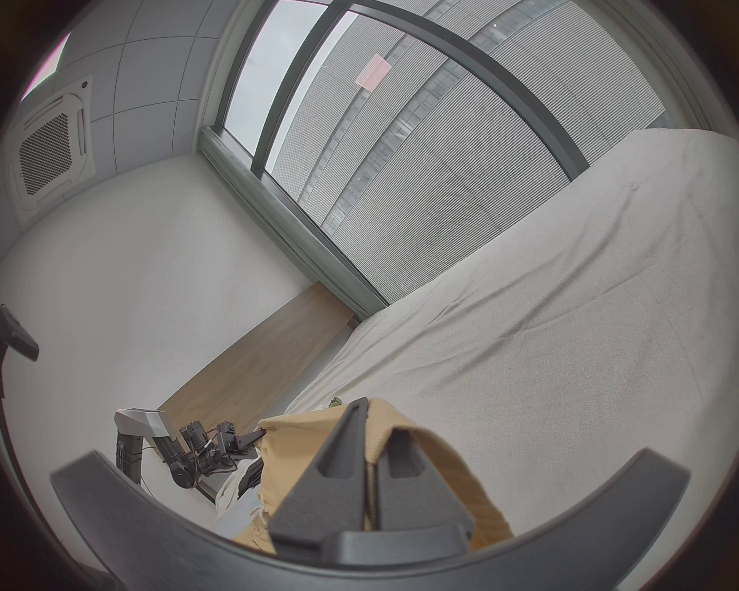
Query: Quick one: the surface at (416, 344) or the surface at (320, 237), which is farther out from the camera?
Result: surface at (320, 237)
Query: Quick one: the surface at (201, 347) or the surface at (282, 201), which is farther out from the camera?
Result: surface at (282, 201)
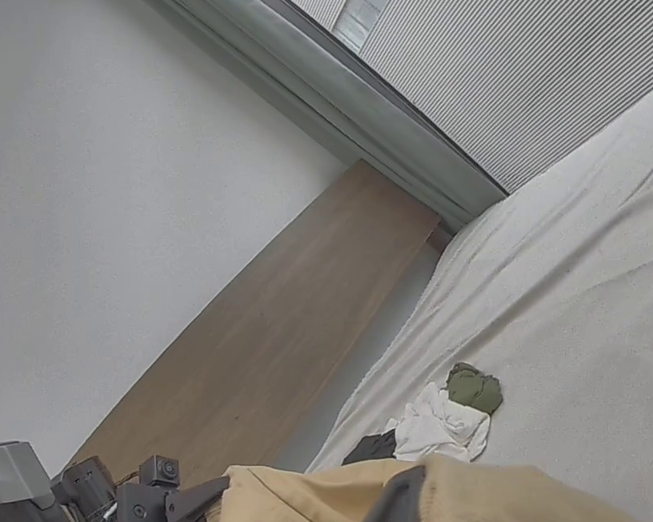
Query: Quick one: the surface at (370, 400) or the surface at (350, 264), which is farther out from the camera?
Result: surface at (350, 264)
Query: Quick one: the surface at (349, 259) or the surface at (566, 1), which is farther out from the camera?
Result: surface at (349, 259)
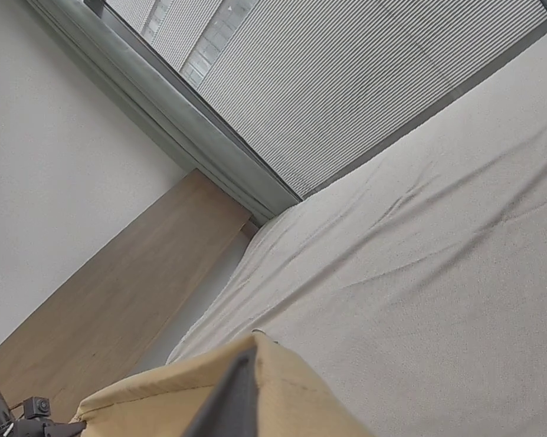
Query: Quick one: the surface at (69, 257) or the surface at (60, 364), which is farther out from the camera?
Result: surface at (69, 257)
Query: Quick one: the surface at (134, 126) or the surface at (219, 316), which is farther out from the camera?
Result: surface at (134, 126)
